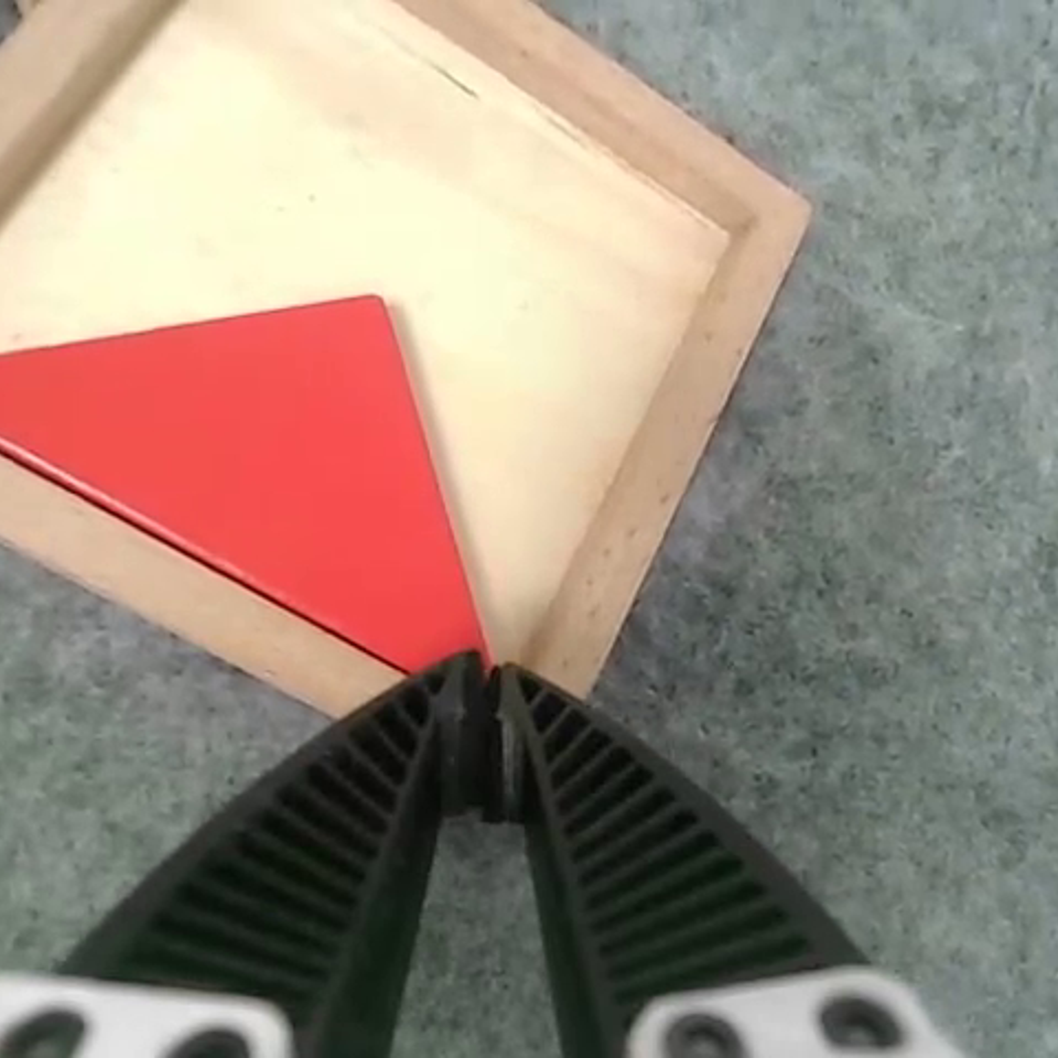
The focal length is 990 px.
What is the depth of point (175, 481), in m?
0.143
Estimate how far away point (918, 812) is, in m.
0.180
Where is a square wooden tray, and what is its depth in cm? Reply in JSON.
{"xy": [153, 164], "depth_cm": 15.6}
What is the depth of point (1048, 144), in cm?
22.0
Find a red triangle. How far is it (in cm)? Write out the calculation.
Pixel: (261, 441)
Endpoints: (169, 541), (296, 309)
Size in pixels = √((296 - 169)² + (541 - 309)²) = 264 px
Physical size ≈ 4.1 cm
Distance = focal length · physical size / size in pixels = 990 · 4.1 / 264 = 15.4 cm
